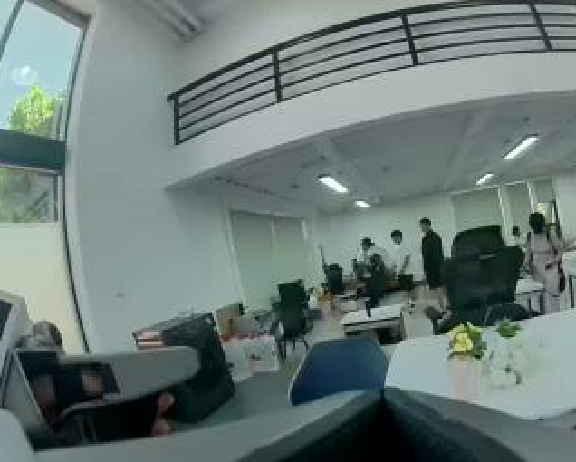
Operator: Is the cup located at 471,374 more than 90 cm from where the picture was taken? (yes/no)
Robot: no
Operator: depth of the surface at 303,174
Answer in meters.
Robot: 4.610 m
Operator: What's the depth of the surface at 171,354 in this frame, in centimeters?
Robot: 21.7 cm
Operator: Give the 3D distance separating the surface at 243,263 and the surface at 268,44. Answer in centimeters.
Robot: 319.8 cm
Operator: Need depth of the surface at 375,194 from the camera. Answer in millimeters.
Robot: 5444 mm
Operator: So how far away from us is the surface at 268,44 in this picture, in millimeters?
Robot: 3201 mm
